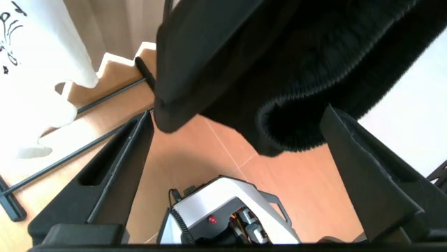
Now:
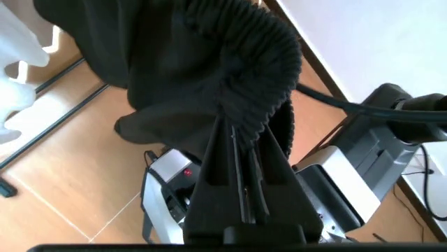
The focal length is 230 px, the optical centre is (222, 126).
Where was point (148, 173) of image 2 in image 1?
[170, 215]
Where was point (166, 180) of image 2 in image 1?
[188, 226]
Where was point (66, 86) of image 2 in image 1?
[102, 112]
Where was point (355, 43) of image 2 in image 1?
[394, 105]
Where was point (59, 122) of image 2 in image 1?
[87, 147]
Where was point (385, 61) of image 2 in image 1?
[429, 126]
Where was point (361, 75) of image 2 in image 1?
[399, 138]
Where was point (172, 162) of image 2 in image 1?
[197, 205]
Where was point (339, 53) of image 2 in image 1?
[375, 113]
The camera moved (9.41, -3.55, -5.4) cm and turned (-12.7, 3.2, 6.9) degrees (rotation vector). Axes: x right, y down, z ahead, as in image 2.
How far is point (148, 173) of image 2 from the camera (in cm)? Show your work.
Same point in image 1: (170, 215)
Lens distortion: small
Corrected for the turn = (170, 215) rotated by (12.7, -3.2, -6.9) degrees = (168, 167)
Disparity in x = 168 - 148 = 20 px
Pixels from centre = 168 - 222 = -54 px
Depth = (focal length · move right - pixels from centre · move ahead) / disparity = (230 · 9.41 - (-54) · (-5.4)) / 20 = (2164.3 - 291.6) / 20 = 1872.7 / 20 = 93.6 cm
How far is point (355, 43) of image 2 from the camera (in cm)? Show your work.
Same point in image 1: (394, 105)
Lens distortion: small
Corrected for the turn = (394, 105) rotated by (12.7, -3.2, -6.9) degrees = (377, 33)
Disparity in x = 377 - 355 = 22 px
Pixels from centre = 377 - 222 = 155 px
Depth = (focal length · move right - pixels from centre · move ahead) / disparity = (230 · 9.41 - 155 · (-5.4)) / 22 = (2164.3 - (-837)) / 22 = 3001.3 / 22 = 136.4 cm
